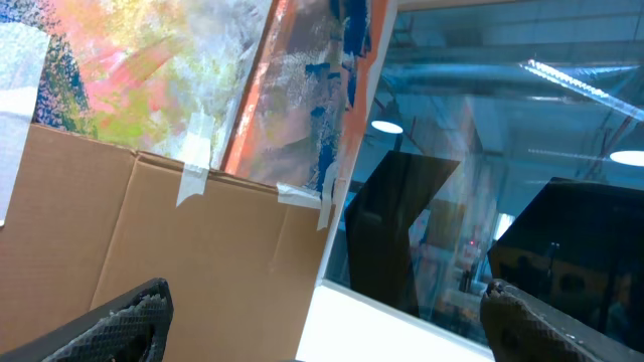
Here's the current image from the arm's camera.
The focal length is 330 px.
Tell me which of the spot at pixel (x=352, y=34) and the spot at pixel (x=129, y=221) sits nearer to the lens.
the spot at pixel (x=129, y=221)

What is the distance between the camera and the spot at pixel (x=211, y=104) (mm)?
about 571mm

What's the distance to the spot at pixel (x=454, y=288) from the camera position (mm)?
about 805mm

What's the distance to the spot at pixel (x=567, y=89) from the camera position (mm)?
about 748mm

